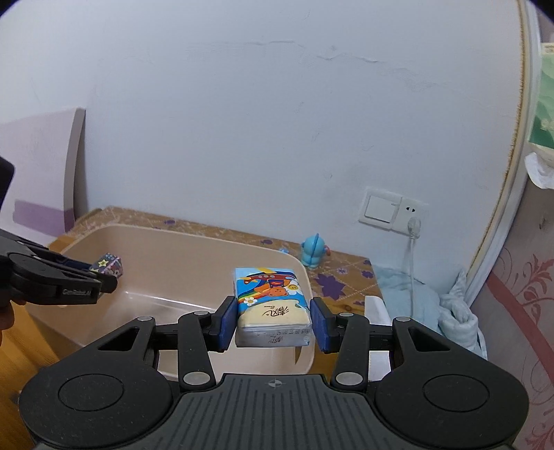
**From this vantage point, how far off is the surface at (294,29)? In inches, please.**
Approx. 16.0in

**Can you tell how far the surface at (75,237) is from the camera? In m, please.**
Approx. 0.463m

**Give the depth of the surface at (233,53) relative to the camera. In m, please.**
Approx. 0.443m

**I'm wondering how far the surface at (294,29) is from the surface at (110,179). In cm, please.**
Approx. 60.4cm

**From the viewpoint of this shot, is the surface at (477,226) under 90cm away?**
Yes

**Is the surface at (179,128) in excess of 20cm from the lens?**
Yes

